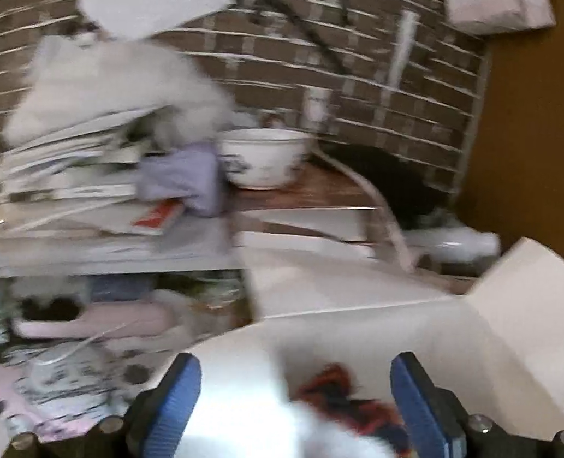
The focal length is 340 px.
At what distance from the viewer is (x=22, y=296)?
0.34 metres

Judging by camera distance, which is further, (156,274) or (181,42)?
(181,42)

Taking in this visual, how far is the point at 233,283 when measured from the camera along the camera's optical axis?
419mm

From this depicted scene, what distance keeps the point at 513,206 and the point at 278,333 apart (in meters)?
0.53

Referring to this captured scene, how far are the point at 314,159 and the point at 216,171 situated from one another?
19.2 cm

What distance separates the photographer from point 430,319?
0.22m

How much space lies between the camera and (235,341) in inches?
6.87

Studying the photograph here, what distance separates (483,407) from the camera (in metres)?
0.17

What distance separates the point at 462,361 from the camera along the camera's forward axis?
199 mm

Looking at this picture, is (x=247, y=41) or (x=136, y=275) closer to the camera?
(x=136, y=275)

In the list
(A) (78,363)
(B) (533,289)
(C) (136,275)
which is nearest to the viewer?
(B) (533,289)

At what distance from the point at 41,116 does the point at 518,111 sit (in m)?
0.81

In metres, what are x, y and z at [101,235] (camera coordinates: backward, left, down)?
(-0.351, 0.211, 0.002)

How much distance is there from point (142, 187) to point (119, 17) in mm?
434

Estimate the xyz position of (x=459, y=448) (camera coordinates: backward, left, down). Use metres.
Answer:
(-0.055, -0.040, 0.048)

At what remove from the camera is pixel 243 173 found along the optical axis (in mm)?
381

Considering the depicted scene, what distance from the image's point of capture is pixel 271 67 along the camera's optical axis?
60.2 centimetres

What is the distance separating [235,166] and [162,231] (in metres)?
0.11

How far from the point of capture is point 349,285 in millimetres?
225

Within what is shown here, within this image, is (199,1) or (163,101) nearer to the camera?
(163,101)

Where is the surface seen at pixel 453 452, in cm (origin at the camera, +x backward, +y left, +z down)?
(-5.5, -3.8, 4.9)

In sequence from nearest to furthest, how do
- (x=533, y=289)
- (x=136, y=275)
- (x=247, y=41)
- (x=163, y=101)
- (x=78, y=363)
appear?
1. (x=533, y=289)
2. (x=78, y=363)
3. (x=136, y=275)
4. (x=163, y=101)
5. (x=247, y=41)
